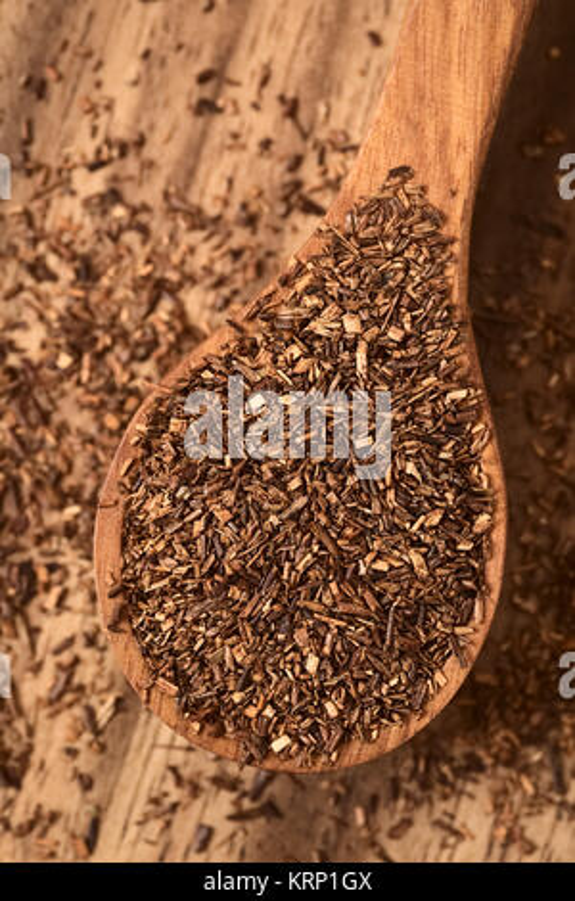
Operator: Let's figure out how wide the pile of tea leaves is. Report lengths in centimeters.
Robot: roughly 4.1cm
Operator: Please, the length of the pile of tea leaves, in centimeters?
Robot: I make the pile of tea leaves about 6.9cm.
Operator: How far is the pile of tea leaves from me, looking through this camera, in centimeters?
Robot: Roughly 15.6cm.
